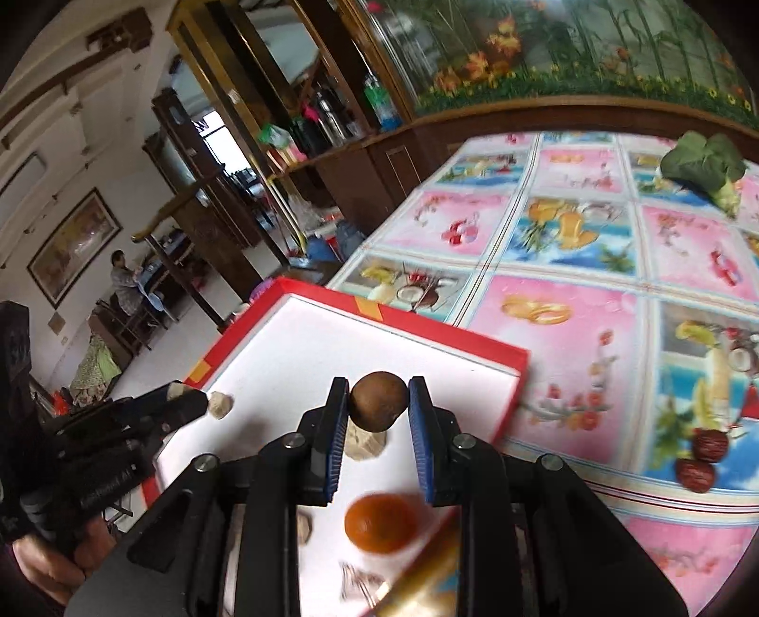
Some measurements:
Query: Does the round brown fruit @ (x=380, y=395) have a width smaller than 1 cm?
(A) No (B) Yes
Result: A
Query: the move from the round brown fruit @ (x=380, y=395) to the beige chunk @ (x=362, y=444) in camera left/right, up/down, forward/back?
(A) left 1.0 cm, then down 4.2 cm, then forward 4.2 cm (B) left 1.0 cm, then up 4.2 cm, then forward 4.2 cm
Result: A
